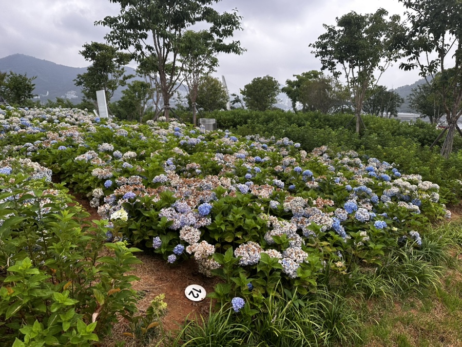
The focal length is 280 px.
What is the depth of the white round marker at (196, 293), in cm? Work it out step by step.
Opposite edges: (184, 293), (206, 293)
Physical span parallel to the image plane ≈ 16.4 cm
Span in pixels = 206 - 184 = 22 px
Depth = focal length · physical span / span in pixels = 280 · 16.4 / 22 = 208.7 cm
